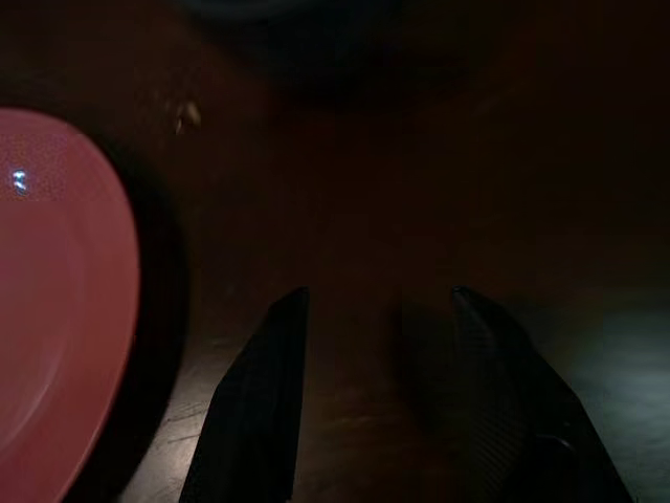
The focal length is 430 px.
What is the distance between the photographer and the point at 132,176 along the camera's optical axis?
0.612 feet

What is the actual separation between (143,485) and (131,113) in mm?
156

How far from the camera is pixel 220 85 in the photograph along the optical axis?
19.2cm

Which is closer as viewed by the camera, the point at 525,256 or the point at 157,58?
the point at 525,256

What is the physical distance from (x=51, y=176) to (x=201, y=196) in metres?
0.062

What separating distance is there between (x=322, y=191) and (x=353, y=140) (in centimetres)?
2.3

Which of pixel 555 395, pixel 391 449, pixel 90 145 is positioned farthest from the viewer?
pixel 90 145

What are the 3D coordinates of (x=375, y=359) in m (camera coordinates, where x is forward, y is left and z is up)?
(0.132, -0.013, -0.035)

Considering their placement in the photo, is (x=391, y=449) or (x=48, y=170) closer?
(x=391, y=449)

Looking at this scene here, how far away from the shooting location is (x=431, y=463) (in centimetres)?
11.8

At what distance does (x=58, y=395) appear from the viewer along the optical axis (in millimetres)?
147

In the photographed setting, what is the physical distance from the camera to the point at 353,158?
0.529 ft

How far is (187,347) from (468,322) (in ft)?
0.339

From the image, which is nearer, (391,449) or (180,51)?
(391,449)

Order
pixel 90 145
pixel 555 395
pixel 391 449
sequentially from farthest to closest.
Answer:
pixel 90 145, pixel 391 449, pixel 555 395

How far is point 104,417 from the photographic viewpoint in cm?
13.2

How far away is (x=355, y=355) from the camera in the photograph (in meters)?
0.134

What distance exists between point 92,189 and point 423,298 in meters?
0.129

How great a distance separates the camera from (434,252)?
140 millimetres

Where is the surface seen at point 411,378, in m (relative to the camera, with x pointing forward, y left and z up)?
(0.127, -0.023, -0.040)

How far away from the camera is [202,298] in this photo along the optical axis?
15.8 cm

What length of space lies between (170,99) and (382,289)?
13.6 cm

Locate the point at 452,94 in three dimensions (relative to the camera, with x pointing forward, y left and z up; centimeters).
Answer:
(15.8, -4.4, 5.6)
